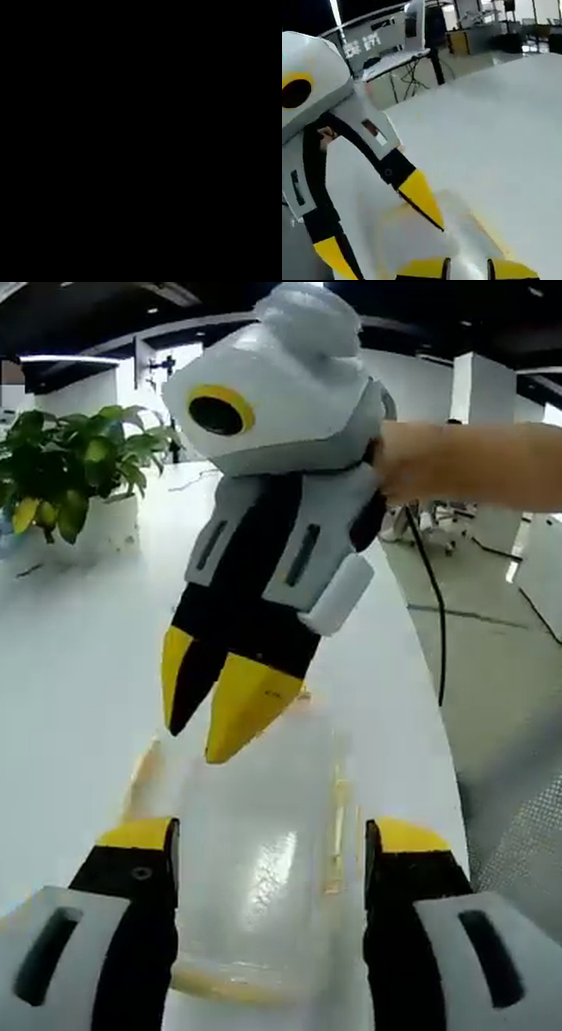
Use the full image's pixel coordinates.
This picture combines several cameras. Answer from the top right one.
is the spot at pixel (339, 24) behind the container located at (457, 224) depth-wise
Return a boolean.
True
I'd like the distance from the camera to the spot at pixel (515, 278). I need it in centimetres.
7 cm.
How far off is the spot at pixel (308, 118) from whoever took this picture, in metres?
0.13 m.
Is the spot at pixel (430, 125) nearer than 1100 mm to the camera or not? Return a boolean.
True
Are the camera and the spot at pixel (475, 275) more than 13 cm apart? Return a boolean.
True
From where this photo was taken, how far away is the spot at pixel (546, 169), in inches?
10 in.
